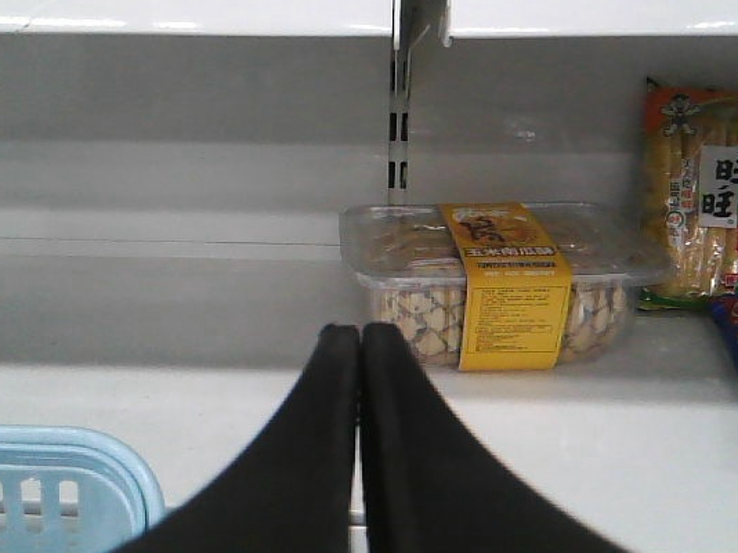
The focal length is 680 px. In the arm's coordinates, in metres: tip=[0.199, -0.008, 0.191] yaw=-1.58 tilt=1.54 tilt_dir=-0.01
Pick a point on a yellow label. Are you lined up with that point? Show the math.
Yellow label: at (517, 270)
Where the gripper would land if lowered straight down: below the picture
Offset right in the picture: about 0.115 m
Offset up in the picture: about 0.317 m
Picture right, in the arm's axes = (cos(yaw), sin(yaw)) = (cos(-1.58), sin(-1.58)) = (-0.009, -1.000)
Picture up, in the arm's axes = (-sin(yaw), cos(yaw)) = (1.000, -0.009)
Move = offset right * picture right + offset up * picture up = 0.115 * (-0.009, -1.000) + 0.317 * (1.000, -0.009) = (0.316, -0.118) m
New position = tip + move = (0.199, -0.008) + (0.316, -0.118) = (0.515, -0.126) m
Length of the move = sqrt(0.316^2 + (-0.118)^2) = 0.337 m
Lined up (within 0.02 m)? 0.337 >= 0.02, so no
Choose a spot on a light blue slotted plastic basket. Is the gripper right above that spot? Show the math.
Light blue slotted plastic basket: at (4, 491)
Where the gripper would land if lowered straight down: below the picture
Offset right in the picture: about -0.158 m
Offset up in the picture: about 0.141 m
Picture right, in the arm's axes = (cos(yaw), sin(yaw)) = (cos(-1.58), sin(-1.58)) = (-0.009, -1.000)
Picture up, in the arm's axes = (-sin(yaw), cos(yaw)) = (1.000, -0.009)
Move = offset right * picture right + offset up * picture up = -0.158 * (-0.009, -1.000) + 0.141 * (1.000, -0.009) = (0.142, 0.157) m
New position = tip + move = (0.199, -0.008) + (0.142, 0.157) = (0.341, 0.149) m
Length of the move = sqrt(0.142^2 + 0.157^2) = 0.212 m
Lined up (within 0.02 m)? 0.212 >= 0.02, so no
